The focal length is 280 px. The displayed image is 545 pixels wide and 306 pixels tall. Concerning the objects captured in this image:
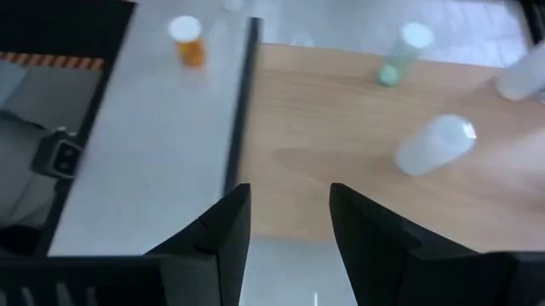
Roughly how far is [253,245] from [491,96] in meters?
0.317

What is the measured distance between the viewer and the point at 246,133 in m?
0.253

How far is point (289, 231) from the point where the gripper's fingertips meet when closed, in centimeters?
12.4

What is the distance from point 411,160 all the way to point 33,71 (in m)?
1.842

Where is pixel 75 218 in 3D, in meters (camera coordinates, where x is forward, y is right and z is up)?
(0.364, -0.261, -0.089)

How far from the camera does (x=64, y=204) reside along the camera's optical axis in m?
0.369

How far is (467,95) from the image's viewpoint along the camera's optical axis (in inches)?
10.91

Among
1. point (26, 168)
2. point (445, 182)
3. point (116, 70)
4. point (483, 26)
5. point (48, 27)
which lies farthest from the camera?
point (48, 27)

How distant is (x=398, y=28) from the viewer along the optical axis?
1.614 ft

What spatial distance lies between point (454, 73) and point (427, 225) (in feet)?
0.545

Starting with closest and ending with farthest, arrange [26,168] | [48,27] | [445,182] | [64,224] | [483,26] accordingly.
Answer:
[445,182], [64,224], [483,26], [26,168], [48,27]

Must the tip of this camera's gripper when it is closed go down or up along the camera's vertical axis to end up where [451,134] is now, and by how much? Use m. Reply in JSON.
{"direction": "up", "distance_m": 0.030}

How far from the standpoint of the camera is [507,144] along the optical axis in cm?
25.9

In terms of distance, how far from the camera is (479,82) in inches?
11.15

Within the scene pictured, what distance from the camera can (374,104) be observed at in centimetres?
26.9

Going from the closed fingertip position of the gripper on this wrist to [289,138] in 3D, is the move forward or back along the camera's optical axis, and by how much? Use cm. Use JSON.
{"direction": "forward", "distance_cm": 14.4}

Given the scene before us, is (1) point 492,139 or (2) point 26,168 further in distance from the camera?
(2) point 26,168

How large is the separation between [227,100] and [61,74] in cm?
143.8

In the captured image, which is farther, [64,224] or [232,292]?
[64,224]

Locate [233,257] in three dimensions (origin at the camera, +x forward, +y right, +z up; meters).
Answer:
(0.075, -0.010, -0.029)

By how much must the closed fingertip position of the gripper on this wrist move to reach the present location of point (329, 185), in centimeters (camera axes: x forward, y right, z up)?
(13.0, 4.0, -1.1)

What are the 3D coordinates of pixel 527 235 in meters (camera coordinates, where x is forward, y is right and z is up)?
(0.229, 0.215, -0.070)

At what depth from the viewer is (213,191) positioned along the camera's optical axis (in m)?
0.383

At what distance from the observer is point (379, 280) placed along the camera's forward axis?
0.069m

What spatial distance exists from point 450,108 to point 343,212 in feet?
0.807

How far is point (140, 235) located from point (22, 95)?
1.514 metres

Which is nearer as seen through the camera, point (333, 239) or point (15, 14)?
point (333, 239)
